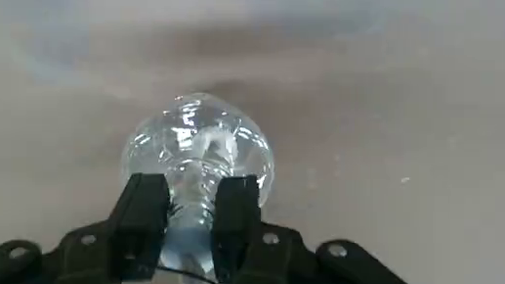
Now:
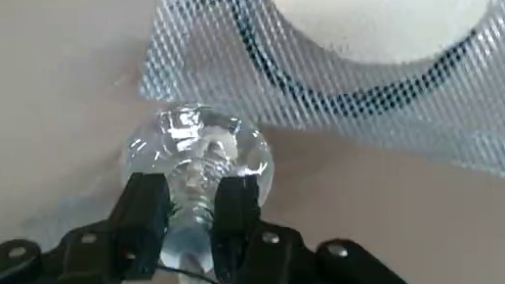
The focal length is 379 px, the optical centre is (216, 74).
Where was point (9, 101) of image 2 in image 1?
out of view
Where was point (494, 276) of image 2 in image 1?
out of view
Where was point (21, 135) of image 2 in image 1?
out of view
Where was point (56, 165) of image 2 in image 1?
out of view
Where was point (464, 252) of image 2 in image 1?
out of view
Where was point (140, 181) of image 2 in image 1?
on the gripper
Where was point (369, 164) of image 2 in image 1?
out of view
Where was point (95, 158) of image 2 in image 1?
out of view
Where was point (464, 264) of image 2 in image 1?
out of view
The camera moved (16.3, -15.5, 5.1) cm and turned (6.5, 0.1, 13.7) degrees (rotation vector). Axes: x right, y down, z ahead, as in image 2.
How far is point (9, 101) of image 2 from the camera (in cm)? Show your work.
Same point in image 1: out of view, so can't triangulate
Depth ~ 24.0 cm
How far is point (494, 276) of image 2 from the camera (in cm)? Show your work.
Same point in image 1: out of view, so can't triangulate
Depth ~ 26.7 cm
